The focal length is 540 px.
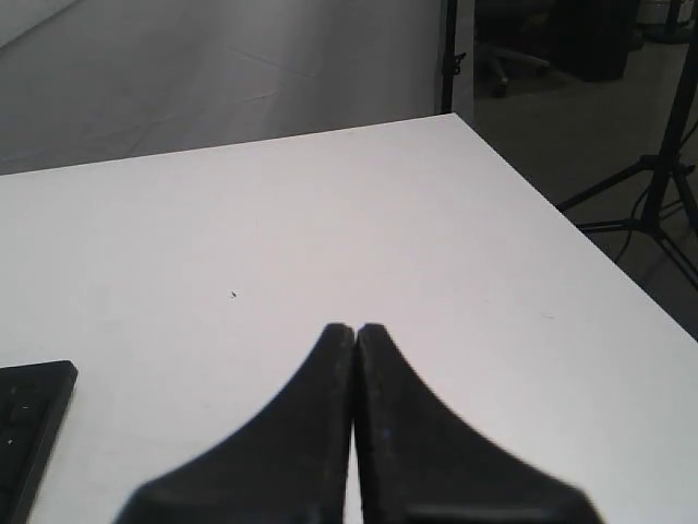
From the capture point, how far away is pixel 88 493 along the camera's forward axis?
29.0cm

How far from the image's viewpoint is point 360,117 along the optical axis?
1121 mm

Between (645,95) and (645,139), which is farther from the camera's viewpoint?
(645,95)

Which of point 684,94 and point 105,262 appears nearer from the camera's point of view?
point 105,262

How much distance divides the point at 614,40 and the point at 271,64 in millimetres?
2240

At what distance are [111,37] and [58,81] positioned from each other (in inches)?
4.54

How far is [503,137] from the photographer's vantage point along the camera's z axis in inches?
87.41

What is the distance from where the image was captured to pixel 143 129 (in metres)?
1.000

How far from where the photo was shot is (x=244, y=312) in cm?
40.6

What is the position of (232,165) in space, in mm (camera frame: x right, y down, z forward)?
(-135, -88, 629)

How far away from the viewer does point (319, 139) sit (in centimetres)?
68.0

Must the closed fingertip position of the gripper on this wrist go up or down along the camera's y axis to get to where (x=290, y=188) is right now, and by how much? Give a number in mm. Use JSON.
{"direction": "up", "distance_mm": 89}

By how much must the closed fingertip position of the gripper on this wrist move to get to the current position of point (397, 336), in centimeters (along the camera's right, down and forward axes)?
(3.3, 3.3, 25.4)

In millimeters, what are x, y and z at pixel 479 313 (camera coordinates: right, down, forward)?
(95, 53, 388)

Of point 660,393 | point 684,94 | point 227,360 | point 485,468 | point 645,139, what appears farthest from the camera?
point 645,139

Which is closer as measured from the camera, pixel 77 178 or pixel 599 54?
pixel 77 178

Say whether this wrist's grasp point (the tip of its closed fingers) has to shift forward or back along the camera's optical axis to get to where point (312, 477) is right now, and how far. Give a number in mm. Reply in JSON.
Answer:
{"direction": "back", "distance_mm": 62}

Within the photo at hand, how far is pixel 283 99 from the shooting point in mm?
1053

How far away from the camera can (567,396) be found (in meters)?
0.323

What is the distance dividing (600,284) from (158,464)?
12.88 inches

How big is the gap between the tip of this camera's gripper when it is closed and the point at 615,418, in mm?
251

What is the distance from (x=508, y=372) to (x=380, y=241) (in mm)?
173

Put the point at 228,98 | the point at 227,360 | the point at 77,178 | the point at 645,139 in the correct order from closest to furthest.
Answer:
the point at 227,360 → the point at 77,178 → the point at 228,98 → the point at 645,139

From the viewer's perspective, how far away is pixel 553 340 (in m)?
0.362

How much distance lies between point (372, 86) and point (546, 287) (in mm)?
780

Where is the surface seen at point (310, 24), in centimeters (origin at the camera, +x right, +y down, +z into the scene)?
(-7.0, -39.9, 100.0)

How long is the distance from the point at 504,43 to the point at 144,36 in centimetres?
238.8
